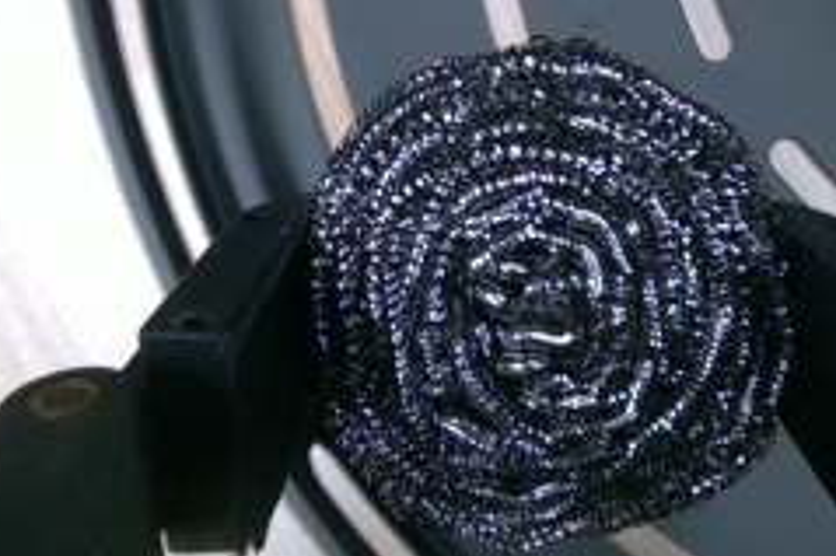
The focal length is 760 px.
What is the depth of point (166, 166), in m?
0.160
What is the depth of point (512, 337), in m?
0.079
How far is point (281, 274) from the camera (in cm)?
7.8
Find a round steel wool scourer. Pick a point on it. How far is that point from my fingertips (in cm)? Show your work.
Where the fingertips would meet: pixel (520, 236), depth ≈ 11.2 cm
Round steel wool scourer: pixel (550, 271), depth ≈ 7.8 cm
Ahead = object depth - fingertip depth = 7.8 - 11.2 = -3.4 cm
Right of the fingertips ≈ 0.0 cm
Down from the fingertips ≈ 0.2 cm
Total distance = √(ahead² + right² + down²) = √((-3.4)² + 0.0² + 0.2²) = 3.4 cm
